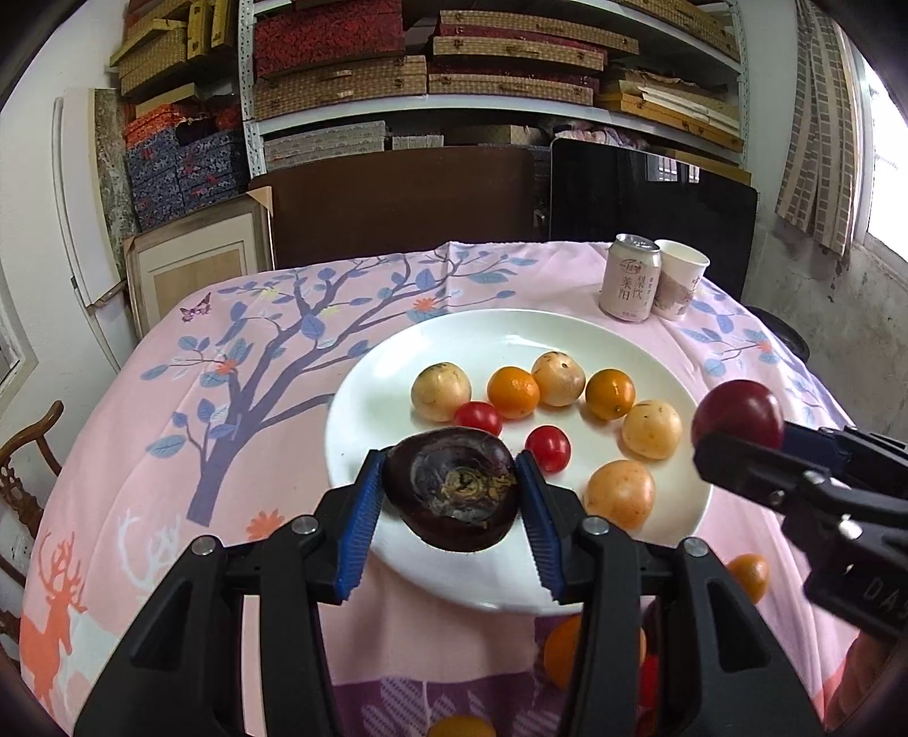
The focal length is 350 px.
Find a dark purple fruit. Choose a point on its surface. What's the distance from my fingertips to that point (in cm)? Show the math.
Where the fingertips would meet: at (447, 464), depth ≈ 13.1 cm
Dark purple fruit: at (449, 482), depth ≈ 10.4 cm
Ahead = object depth - fingertip depth = 10.4 - 13.1 = -2.7 cm
Right of the fingertips ≈ 0.0 cm
Down from the fingertips ≈ -0.1 cm
Total distance = √(ahead² + right² + down²) = √((-2.7)² + 0.0² + (-0.1)²) = 2.7 cm
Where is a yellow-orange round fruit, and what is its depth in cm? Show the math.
Location: (512, 390)
Opposite edges: (496, 371), (531, 413)
Size in pixels = √((531 - 496)² + (413 - 371)²) = 55 px
Real size ≈ 3.7 cm
Depth = focal length × real size / size in pixels = 350 × 3.7 / 55 = 23.5 cm
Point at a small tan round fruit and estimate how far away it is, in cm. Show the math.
Location: (442, 390)
Opposite edges: (419, 414), (461, 369)
Size in pixels = √((461 - 419)² + (414 - 369)²) = 62 px
Real size ≈ 4.1 cm
Depth = focal length × real size / size in pixels = 350 × 4.1 / 62 = 23.1 cm
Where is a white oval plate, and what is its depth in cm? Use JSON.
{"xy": [370, 413], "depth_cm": 23.7}
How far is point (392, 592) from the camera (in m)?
0.156
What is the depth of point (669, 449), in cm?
19.2
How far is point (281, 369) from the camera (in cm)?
29.9
